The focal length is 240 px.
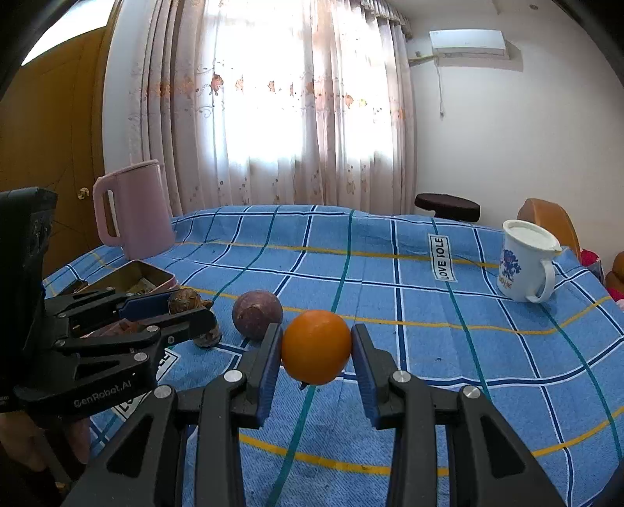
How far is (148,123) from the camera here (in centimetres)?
72.4

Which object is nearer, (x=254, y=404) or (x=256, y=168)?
(x=254, y=404)

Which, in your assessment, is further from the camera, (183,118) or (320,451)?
(183,118)

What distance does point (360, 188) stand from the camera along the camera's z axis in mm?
1781

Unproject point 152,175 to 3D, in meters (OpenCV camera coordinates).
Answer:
(-0.358, -0.205, 0.409)

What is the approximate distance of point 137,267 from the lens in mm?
323

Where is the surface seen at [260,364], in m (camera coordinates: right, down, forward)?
(-0.021, 0.038, 0.087)

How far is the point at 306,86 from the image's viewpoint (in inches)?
45.15

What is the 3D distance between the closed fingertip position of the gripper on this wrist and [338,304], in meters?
0.155

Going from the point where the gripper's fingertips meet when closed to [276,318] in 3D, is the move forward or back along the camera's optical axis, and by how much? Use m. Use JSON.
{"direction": "forward", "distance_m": 0.094}

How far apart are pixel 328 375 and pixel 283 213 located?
0.400 m

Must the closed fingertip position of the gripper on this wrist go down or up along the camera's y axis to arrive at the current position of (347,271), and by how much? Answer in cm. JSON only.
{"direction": "up", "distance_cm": 3.2}

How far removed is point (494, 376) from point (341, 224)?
1.108 feet

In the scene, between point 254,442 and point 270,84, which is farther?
point 270,84

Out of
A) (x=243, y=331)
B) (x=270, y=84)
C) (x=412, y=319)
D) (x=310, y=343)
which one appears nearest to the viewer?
(x=310, y=343)

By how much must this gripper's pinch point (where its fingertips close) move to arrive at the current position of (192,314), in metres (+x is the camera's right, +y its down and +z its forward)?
(-0.079, -0.007, 0.008)

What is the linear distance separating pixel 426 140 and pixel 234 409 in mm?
2678

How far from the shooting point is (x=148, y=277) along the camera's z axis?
322mm

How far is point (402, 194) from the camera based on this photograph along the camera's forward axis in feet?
7.078

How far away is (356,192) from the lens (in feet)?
5.822

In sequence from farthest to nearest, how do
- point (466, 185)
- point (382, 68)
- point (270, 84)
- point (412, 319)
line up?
1. point (466, 185)
2. point (382, 68)
3. point (270, 84)
4. point (412, 319)

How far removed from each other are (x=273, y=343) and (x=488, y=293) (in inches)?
12.56

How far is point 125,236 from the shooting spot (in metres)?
0.414

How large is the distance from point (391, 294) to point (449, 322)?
8.5 cm

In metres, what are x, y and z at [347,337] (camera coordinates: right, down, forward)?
(0.016, 0.034, 0.113)

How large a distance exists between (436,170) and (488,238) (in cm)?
220.3

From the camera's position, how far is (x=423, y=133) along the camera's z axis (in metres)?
2.018
